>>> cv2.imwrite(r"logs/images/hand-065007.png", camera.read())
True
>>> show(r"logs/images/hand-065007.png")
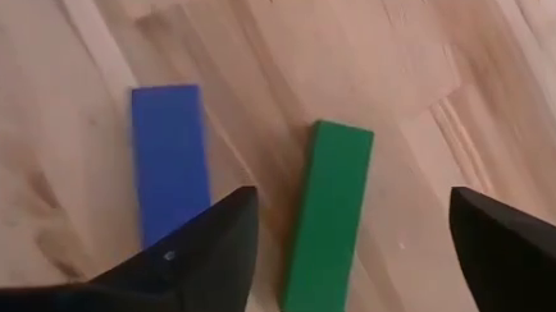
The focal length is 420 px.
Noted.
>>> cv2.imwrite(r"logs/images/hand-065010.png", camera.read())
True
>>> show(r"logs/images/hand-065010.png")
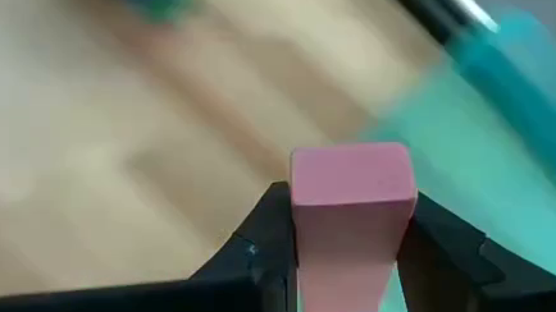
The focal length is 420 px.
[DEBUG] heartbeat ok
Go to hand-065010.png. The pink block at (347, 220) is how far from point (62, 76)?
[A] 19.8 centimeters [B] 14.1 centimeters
A

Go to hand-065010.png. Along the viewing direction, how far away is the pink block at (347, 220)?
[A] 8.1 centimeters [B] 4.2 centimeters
A

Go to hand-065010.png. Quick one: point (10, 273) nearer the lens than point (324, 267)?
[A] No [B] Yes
A

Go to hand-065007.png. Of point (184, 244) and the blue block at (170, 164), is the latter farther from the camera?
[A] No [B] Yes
B

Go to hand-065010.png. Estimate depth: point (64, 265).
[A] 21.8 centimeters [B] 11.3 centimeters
A

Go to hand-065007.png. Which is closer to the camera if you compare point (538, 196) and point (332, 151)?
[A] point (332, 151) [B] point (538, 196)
A

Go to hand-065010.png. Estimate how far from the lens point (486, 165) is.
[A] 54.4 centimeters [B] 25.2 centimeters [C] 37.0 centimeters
B

